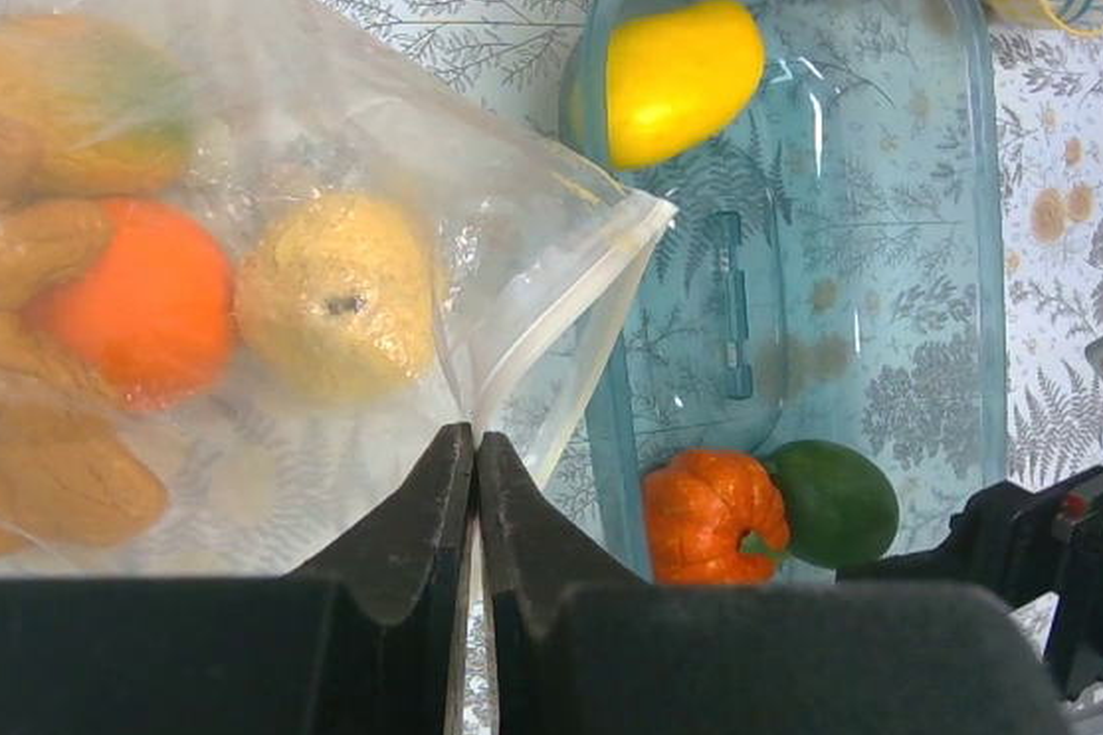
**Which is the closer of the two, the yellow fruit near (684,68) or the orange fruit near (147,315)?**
The orange fruit.

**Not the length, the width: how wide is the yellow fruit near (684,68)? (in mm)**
Roughly 59 mm.

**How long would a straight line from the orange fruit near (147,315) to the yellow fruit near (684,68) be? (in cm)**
Roughly 24.7 cm.

